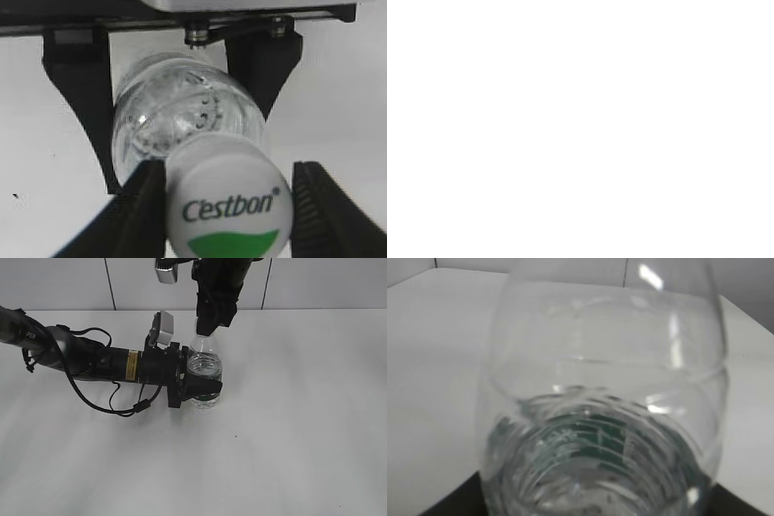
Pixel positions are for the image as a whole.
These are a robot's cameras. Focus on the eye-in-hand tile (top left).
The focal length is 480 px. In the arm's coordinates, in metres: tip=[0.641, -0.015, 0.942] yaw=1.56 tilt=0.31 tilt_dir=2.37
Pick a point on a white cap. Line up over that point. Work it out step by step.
White cap: at (228, 219)
Going straight down, the gripper lands at: (231, 198)
Error right in the image ≈ -0.004 m
Error up in the image ≈ 0.000 m
Image right, in the arm's axes = (cos(yaw), sin(yaw)) = (cos(1.56), sin(1.56)) = (0.011, 1.000)
Image up, in the arm's axes = (-sin(yaw), cos(yaw)) = (-1.000, 0.011)
Move = error right * image right + error up * image up = -0.004 * (0.011, 1.000) + 0.000 * (-1.000, 0.011) = (0.000, -0.004) m
Target = tip + move = (0.641, -0.015) + (0.000, -0.004) = (0.641, -0.019) m
Distance to move = sqrt(0.000^2 + (-0.004)^2) = 0.004 m
Lined up before the move (within 0.02 m)? 0.004 < 0.02, so yes
